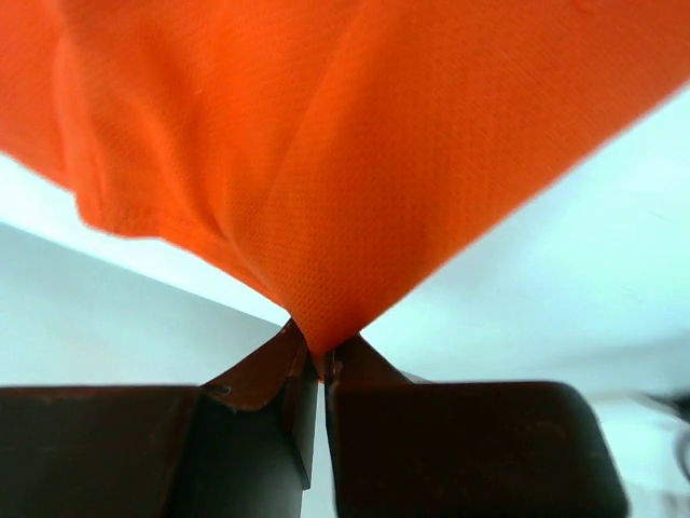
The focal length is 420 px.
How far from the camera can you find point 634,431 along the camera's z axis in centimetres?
26.9

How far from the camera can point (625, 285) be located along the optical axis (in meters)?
0.159

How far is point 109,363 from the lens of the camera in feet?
1.121

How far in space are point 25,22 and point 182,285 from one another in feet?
0.634

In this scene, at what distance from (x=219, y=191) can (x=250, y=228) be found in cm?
1.6

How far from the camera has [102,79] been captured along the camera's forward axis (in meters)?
0.114

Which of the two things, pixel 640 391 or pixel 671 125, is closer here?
pixel 671 125

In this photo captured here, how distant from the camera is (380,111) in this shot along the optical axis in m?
0.099

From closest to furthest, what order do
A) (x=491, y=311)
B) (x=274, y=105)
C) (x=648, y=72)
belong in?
(x=648, y=72) → (x=274, y=105) → (x=491, y=311)

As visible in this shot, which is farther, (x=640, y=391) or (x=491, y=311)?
(x=640, y=391)

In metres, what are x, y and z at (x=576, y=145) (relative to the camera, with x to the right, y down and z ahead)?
(0.057, -0.029, 0.100)

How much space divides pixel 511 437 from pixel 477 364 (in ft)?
0.863

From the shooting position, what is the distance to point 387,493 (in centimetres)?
2.9

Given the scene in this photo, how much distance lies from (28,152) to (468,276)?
17.0cm

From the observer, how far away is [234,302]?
0.288m

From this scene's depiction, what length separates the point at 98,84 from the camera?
0.377ft

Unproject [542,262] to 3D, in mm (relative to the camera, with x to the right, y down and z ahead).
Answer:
(78, -1, 159)
